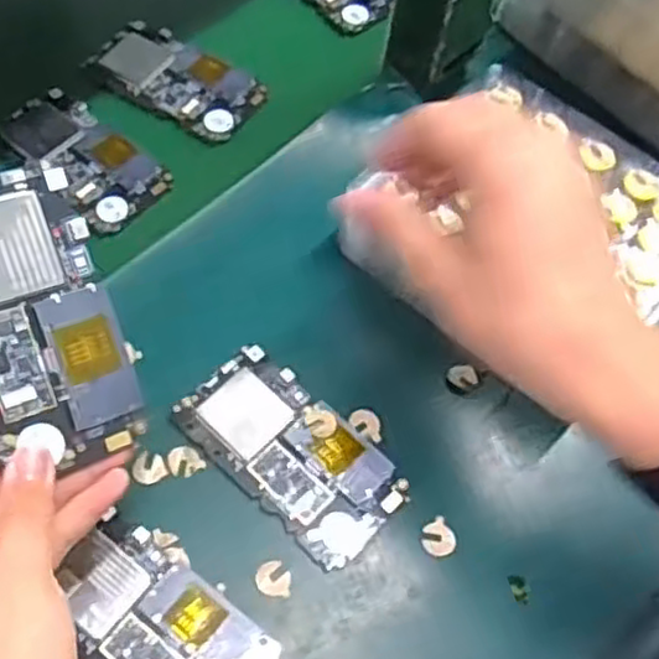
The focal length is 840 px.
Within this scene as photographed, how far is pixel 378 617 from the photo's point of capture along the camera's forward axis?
1.390ft

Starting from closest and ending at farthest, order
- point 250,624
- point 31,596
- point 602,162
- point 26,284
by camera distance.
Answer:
point 31,596
point 26,284
point 250,624
point 602,162

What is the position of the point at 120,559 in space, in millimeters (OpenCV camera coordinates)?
(-107, 118, 415)

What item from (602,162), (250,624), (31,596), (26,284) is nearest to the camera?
(31,596)

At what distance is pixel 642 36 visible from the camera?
50.4 centimetres

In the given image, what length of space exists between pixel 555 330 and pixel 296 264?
0.785ft

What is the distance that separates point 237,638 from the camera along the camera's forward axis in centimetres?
40.2

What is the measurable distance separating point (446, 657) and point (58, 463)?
0.708ft

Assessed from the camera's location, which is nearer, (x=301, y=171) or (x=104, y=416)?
(x=104, y=416)

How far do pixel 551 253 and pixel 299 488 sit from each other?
0.187 m

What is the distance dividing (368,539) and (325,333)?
0.153m

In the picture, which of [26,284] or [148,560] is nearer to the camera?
[26,284]

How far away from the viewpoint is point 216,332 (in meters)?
0.534

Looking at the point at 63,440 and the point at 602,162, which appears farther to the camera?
the point at 602,162

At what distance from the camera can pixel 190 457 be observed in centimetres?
45.2

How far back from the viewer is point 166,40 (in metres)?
0.626

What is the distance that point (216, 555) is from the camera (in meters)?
0.427

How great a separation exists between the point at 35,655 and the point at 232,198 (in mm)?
328

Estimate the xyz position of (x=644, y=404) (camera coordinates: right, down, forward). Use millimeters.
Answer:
(118, 29, 330)

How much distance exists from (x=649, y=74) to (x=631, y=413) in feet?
0.875

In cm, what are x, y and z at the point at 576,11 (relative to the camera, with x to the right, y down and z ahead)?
(14.4, -18.6, 52.6)

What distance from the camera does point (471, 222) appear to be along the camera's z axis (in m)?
0.354

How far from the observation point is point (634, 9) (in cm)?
49.9
